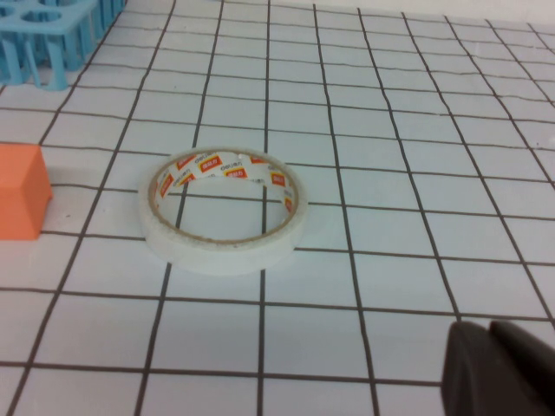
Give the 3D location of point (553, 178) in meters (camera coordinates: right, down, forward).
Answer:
(0.203, -0.026, 0.380)

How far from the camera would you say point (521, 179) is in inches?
14.69

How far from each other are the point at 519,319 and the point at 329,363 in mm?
109

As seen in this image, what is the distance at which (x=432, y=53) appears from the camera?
0.526m

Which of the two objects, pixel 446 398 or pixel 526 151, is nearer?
pixel 446 398

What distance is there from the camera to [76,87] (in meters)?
0.405

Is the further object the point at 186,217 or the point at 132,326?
the point at 186,217

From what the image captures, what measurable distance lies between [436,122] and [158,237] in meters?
0.258

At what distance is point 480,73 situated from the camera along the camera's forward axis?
1.652 feet

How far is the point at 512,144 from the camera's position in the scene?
409mm

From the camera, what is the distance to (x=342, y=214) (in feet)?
1.064

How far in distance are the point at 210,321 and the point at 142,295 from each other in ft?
0.122

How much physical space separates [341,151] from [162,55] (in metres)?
0.193

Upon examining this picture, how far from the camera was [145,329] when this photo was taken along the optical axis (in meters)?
0.244

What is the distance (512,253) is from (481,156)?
0.103 meters

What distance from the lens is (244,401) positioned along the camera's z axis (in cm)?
22.4

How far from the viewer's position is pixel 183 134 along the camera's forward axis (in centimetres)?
37.2

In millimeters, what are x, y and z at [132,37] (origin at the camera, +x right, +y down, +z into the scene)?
(-126, -161, 481)

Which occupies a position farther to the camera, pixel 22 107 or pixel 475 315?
pixel 22 107

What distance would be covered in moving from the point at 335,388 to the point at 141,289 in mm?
105

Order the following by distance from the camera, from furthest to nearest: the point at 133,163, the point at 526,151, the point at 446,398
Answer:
the point at 526,151
the point at 133,163
the point at 446,398

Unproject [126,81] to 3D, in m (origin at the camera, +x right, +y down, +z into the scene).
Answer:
(-0.115, -0.106, 0.421)

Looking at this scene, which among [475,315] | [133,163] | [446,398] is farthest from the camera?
[133,163]
